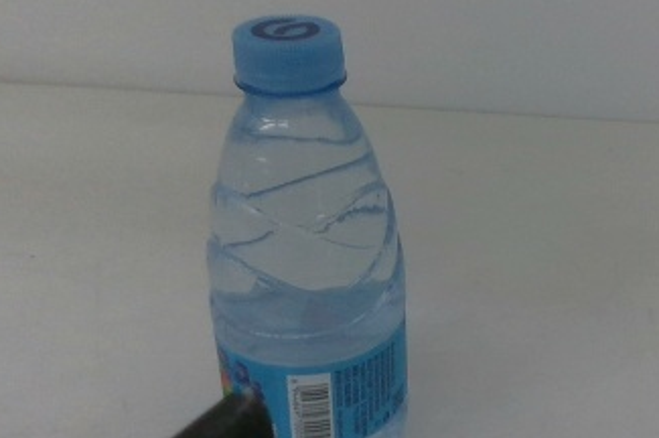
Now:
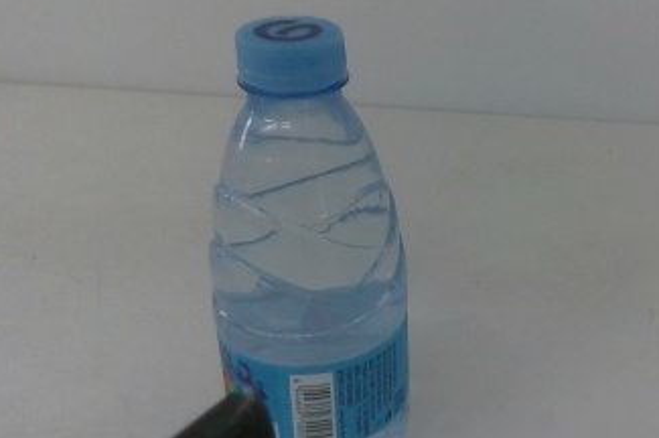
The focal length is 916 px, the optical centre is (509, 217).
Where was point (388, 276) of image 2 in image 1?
[386, 276]
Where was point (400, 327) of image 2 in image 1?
[398, 327]
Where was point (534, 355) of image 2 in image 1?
[533, 355]
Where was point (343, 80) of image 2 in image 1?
[341, 79]
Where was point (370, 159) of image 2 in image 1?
[367, 158]
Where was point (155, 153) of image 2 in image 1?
[153, 152]
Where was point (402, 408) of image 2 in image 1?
[400, 408]
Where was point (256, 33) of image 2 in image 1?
[253, 32]
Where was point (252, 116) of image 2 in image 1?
[249, 115]
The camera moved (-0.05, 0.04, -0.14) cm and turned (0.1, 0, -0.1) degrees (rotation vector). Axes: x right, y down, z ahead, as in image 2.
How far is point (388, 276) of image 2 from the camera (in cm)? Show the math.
Match in image 1: (386, 276)
Lens distortion: small
Without the rotation = (386, 276) rotated by (-0.1, 0, 0.1) degrees = (386, 277)
Disparity in x = 386 - 388 = -2 px, too small to triangulate
Depth by eye: about 31.2 cm
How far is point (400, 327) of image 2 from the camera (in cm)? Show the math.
Match in image 1: (398, 327)
Lens distortion: small
Without the rotation = (398, 327) rotated by (-0.1, 0, 0.1) degrees = (398, 328)
Disparity in x = 398 - 400 = -2 px, too small to triangulate
Depth by eye: about 32.1 cm
